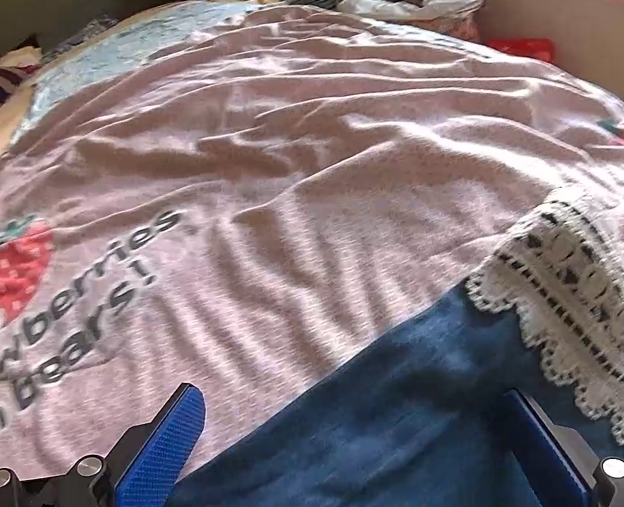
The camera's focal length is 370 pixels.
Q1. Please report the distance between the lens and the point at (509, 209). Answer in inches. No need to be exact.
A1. Roughly 6 inches from the viewpoint.

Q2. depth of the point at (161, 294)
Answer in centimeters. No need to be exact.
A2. The depth is 16 centimeters.

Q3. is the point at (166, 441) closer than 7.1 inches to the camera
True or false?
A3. true

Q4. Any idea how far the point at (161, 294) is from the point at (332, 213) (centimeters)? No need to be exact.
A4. I'd say 9 centimeters.

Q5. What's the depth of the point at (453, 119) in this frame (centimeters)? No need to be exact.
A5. 20 centimeters, roughly.

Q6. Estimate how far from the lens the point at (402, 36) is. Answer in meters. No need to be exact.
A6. Maybe 0.35 meters.

